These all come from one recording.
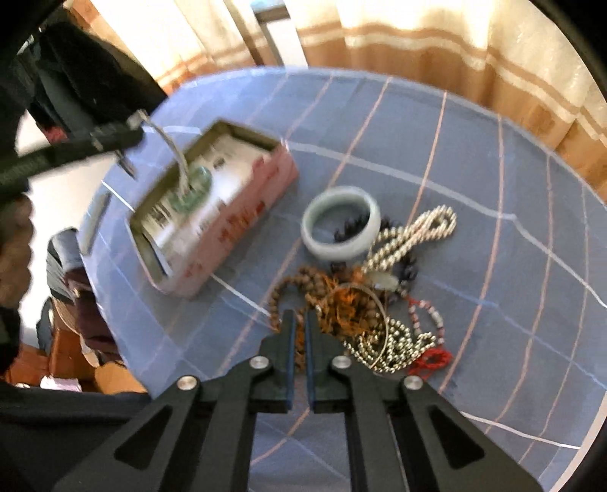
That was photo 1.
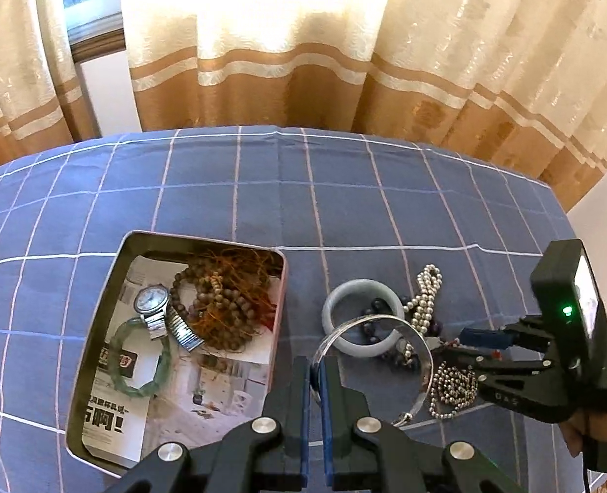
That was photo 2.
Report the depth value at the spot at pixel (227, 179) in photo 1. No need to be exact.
The picture puts the spot at pixel (227, 179) in photo 1 at a depth of 280 millimetres.
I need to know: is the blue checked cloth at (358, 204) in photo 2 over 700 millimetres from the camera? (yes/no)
no
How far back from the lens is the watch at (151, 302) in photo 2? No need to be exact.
The camera depth at the watch at (151, 302) in photo 2 is 233 millimetres.
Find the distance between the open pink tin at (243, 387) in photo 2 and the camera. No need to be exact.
The distance from the camera to the open pink tin at (243, 387) in photo 2 is 221 millimetres.
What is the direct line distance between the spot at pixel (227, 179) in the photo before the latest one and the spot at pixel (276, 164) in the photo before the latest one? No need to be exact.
The 3D distance between the spot at pixel (227, 179) in the photo before the latest one and the spot at pixel (276, 164) in the photo before the latest one comes to 96 millimetres.
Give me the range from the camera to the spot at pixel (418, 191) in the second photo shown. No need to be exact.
The range from the camera to the spot at pixel (418, 191) in the second photo shown is 379 millimetres.
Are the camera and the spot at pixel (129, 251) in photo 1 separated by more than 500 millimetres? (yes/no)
no
